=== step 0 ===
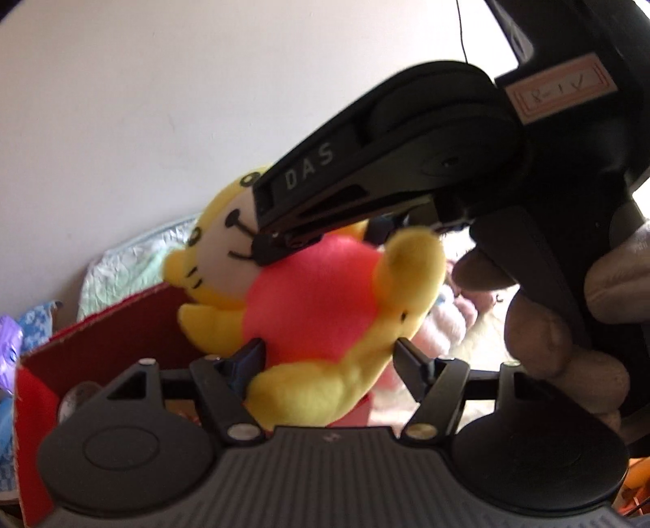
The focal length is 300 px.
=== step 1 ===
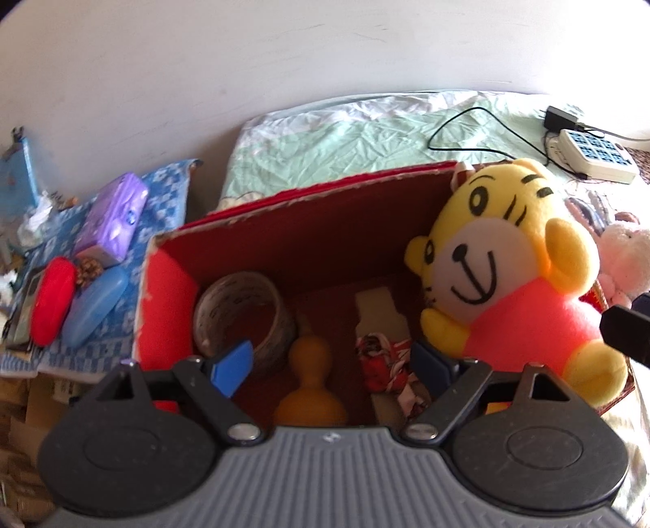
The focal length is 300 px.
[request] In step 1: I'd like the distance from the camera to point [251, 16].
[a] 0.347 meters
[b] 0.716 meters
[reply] [a]
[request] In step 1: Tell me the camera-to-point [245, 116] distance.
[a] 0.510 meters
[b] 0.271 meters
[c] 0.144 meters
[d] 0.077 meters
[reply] [a]
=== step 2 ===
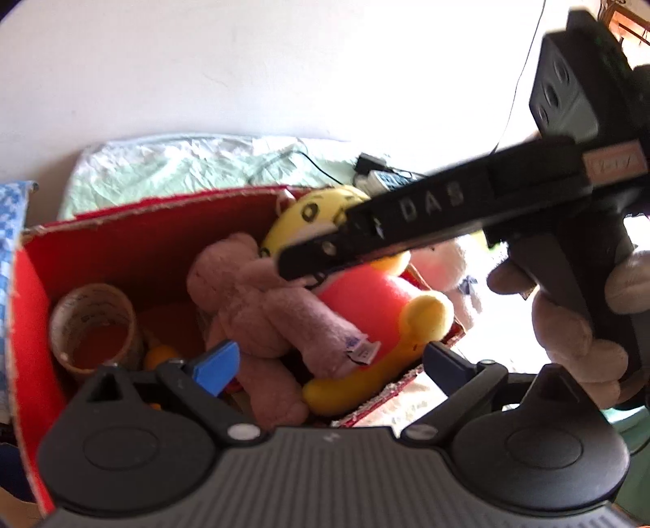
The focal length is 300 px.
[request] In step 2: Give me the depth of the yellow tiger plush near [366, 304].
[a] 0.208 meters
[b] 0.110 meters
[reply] [a]
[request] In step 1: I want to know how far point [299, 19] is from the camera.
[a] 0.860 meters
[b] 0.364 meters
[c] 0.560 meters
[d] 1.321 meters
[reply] [b]
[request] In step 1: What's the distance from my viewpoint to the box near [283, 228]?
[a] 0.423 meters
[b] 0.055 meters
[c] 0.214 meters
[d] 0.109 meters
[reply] [c]
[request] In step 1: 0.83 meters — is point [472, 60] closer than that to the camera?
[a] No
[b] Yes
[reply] [b]
